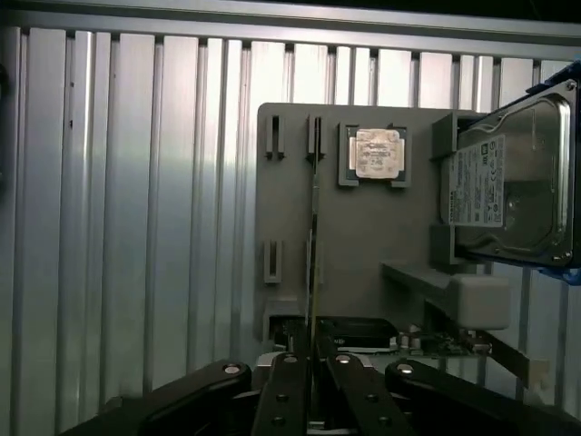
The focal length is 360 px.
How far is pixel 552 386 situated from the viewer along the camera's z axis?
1.133ft

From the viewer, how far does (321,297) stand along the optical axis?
0.32m

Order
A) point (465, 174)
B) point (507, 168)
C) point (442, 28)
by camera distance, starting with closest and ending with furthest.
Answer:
point (507, 168) < point (465, 174) < point (442, 28)

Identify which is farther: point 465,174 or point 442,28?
point 442,28

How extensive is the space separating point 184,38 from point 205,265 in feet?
0.68

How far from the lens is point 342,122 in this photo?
31.3cm

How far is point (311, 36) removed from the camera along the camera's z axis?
32.9 cm

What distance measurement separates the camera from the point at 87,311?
32.0cm

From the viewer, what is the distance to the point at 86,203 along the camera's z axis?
32.0 centimetres

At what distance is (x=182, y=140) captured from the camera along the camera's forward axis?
0.33 m

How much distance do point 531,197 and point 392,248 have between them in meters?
0.13

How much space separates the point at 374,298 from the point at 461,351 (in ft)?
0.28

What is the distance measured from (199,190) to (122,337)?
151 mm

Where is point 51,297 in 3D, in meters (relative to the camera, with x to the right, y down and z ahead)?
(-0.214, 0.067, 0.318)

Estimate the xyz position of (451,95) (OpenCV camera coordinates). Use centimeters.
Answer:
(15.4, -12.0, 33.7)

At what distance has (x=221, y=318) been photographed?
1.074 ft

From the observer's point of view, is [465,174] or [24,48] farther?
[24,48]
